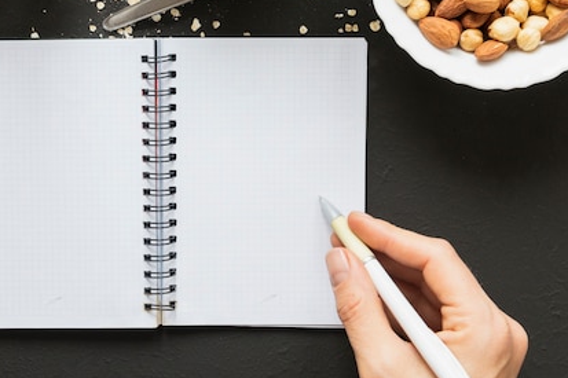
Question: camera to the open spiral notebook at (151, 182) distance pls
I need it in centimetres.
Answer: 70.6

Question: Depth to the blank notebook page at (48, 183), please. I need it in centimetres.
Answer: 70.8

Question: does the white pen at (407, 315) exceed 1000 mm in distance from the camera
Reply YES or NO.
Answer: NO

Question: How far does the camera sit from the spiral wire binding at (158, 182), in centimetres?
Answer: 70.4

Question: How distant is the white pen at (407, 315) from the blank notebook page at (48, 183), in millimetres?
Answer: 201

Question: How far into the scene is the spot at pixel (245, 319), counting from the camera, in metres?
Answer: 0.707

